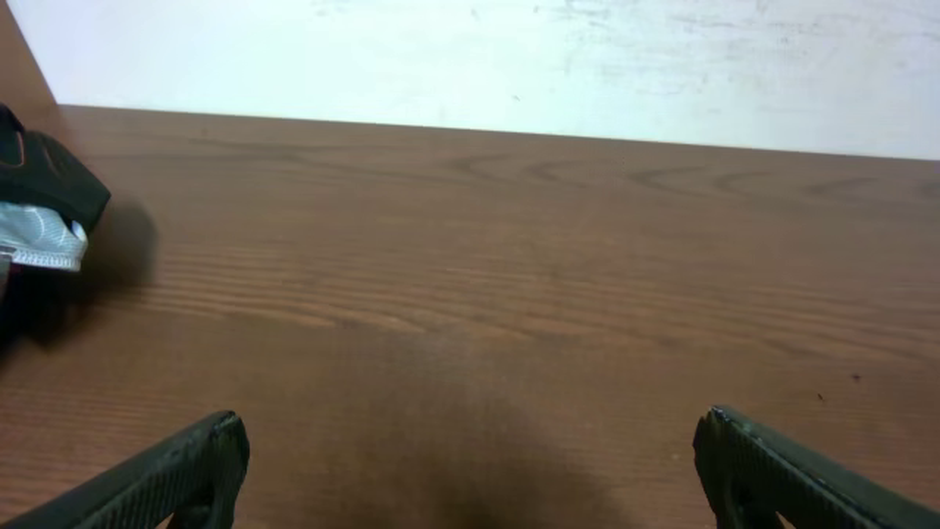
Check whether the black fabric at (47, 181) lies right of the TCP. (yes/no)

No

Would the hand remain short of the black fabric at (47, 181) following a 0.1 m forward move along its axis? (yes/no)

Yes

